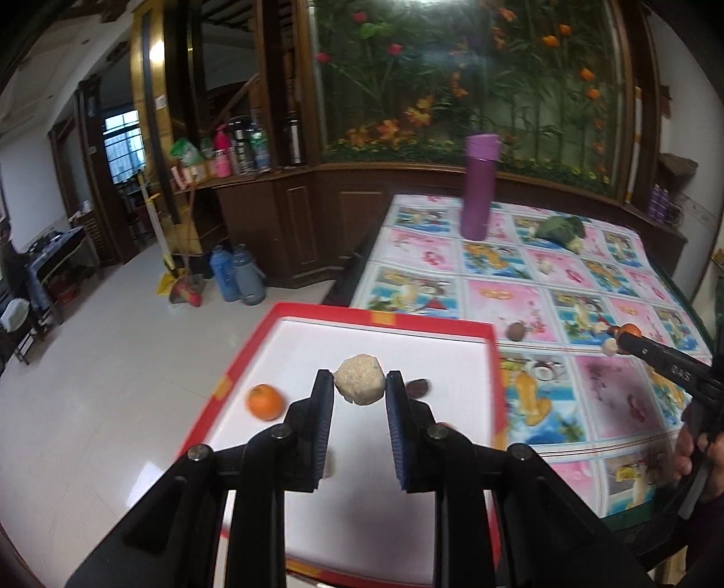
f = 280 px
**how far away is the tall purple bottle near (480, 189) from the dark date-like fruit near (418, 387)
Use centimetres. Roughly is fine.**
41

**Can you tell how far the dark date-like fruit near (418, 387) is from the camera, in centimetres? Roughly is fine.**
24

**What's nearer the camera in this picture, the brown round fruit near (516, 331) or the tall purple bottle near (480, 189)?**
brown round fruit

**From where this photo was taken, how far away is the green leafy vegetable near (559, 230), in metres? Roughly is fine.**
0.51

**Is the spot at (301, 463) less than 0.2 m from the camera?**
Yep.

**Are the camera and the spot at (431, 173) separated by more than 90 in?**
Nope.

